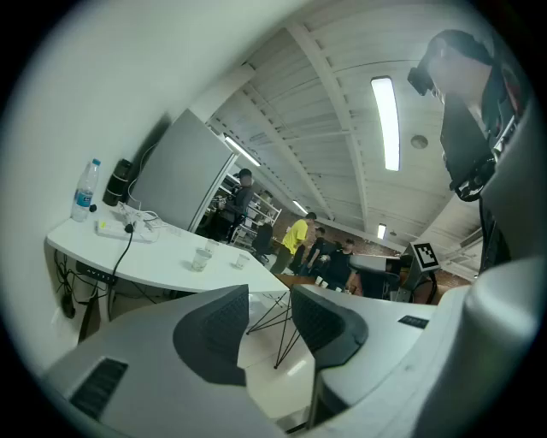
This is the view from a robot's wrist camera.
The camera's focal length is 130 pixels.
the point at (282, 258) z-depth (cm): 245
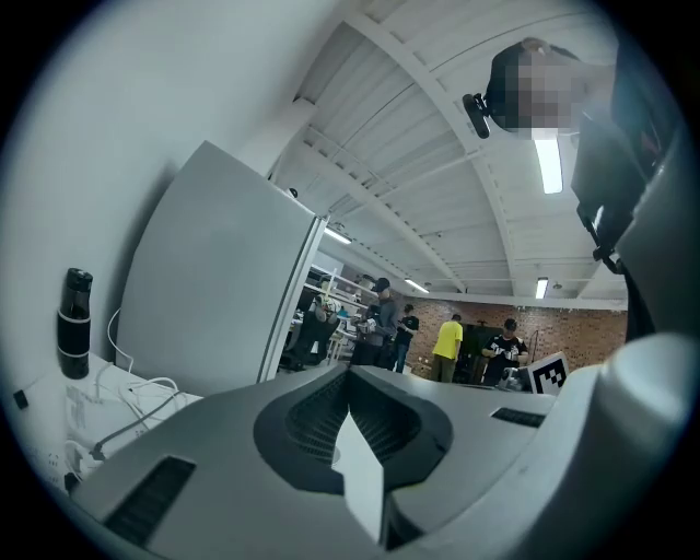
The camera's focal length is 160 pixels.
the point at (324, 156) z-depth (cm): 190
